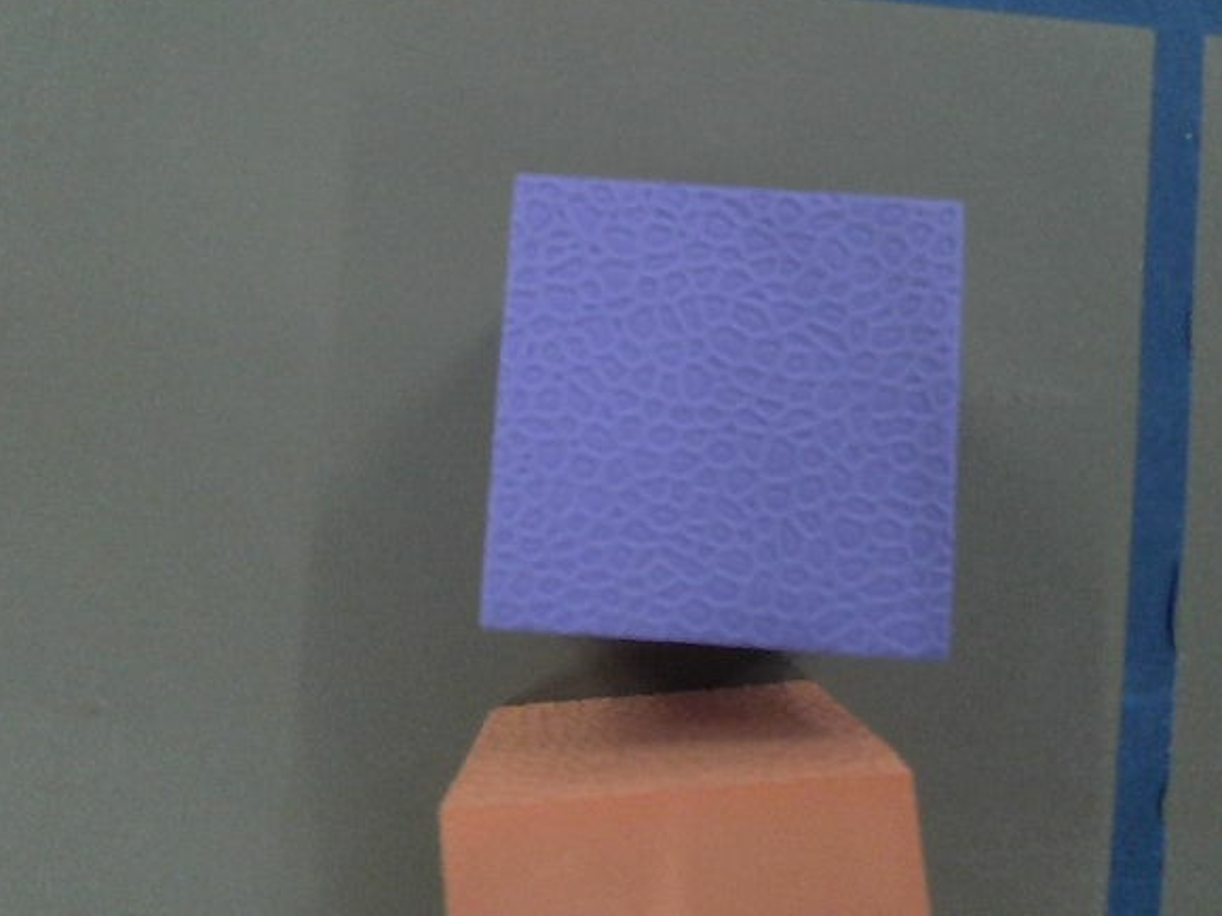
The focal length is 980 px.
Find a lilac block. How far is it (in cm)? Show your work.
Pixel: (724, 435)
Endpoints: (499, 401), (954, 431)
Span in pixels = sqrt((954 - 499)**2 + (431 - 401)**2) = 456 px
True span ~ 5.9 cm
Depth = focal length * true span / span in pixels = 980 * 5.9 / 456 = 12.7 cm
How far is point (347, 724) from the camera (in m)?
0.19
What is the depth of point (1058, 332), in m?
0.19
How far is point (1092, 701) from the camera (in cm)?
18.5
